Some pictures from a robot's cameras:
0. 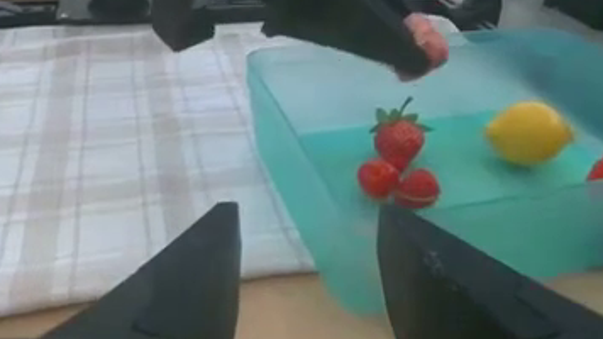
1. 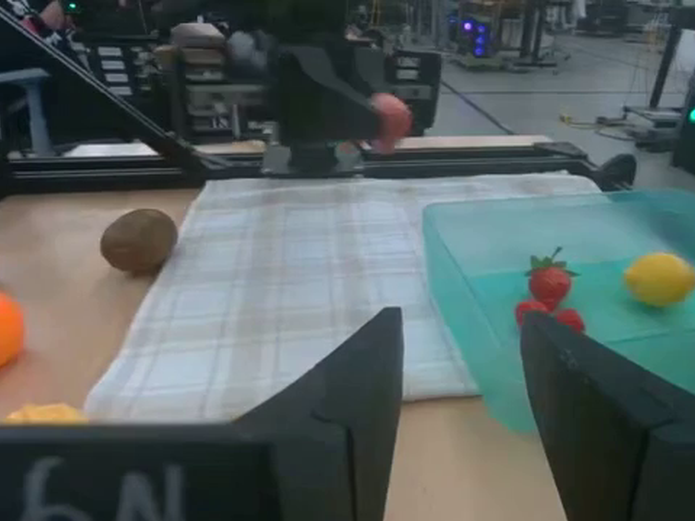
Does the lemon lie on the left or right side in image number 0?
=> Right.
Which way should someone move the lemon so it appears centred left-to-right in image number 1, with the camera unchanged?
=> Left.
